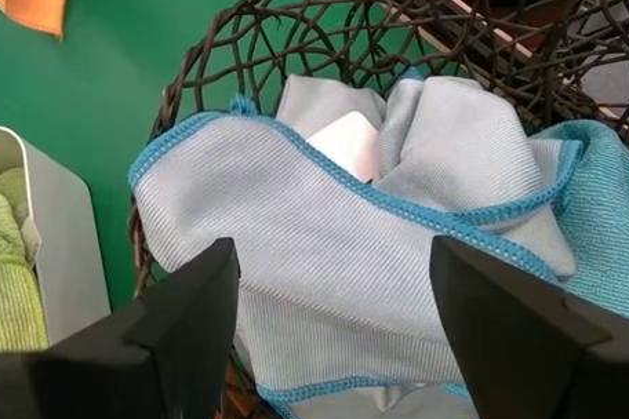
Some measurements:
Operator: Should the TCP slide left or right to align with the white tray at (57, 211)?
Robot: left
Operator: Give the straight-line distance between the pale blue towels at (374, 239) and the tool tip. (in centimetres)
Robot: 5.8
Operator: The white tray at (57, 211): still ahead of the fingertips after they advance 30cm in the direction they face?
Robot: no
